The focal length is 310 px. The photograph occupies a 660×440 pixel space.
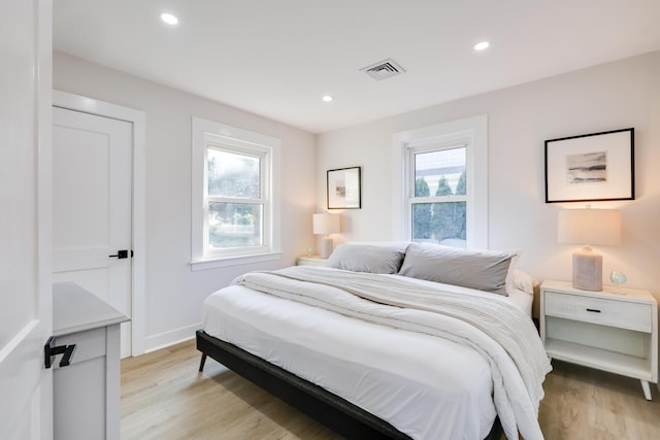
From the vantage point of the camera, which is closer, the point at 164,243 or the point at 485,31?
the point at 485,31

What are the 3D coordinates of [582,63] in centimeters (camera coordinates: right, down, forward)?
(201, -125, 246)

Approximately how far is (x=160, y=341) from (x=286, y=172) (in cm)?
236

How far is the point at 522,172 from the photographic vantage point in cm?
283

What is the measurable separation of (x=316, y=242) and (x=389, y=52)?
277cm

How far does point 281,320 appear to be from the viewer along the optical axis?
1828mm

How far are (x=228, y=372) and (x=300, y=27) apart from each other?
2566mm

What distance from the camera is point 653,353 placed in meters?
2.03

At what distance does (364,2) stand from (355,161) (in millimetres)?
2312

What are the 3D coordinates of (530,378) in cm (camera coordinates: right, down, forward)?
(93, 74, 144)

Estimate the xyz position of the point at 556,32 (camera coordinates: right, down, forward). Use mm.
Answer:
(1500, -1243, 2047)

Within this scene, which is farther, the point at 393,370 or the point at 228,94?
the point at 228,94

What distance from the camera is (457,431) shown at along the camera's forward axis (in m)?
1.13

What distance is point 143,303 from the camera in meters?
2.76

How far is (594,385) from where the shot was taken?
227 cm

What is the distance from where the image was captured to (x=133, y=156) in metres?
2.70

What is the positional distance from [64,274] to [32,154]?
218cm

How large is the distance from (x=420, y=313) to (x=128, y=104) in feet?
9.43

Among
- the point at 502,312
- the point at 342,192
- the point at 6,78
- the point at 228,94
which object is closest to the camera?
the point at 6,78

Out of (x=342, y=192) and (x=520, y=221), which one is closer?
(x=520, y=221)

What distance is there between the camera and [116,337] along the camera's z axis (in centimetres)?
102

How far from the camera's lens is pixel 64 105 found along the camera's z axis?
2316 mm

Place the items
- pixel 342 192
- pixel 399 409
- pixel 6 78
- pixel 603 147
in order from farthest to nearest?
pixel 342 192 → pixel 603 147 → pixel 399 409 → pixel 6 78
